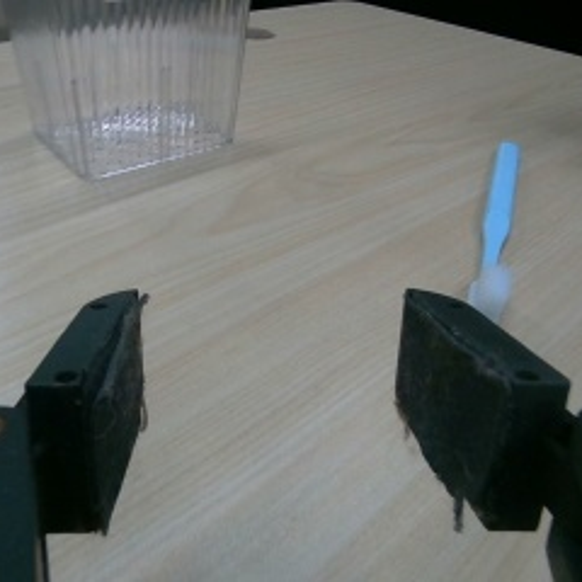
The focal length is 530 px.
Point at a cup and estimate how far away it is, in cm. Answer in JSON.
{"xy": [129, 64], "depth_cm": 24.9}
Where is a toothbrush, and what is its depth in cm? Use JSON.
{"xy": [488, 287], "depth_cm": 21.8}
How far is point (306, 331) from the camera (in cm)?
19.5
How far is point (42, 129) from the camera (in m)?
0.30
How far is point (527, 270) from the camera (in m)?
0.23
